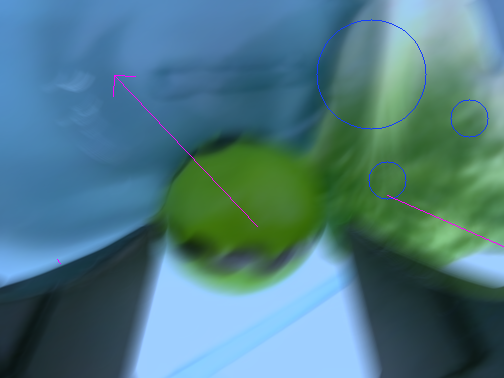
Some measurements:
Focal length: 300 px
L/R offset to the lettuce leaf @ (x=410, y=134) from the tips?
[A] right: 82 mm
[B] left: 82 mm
A
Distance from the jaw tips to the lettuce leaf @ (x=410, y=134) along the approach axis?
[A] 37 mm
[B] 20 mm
A
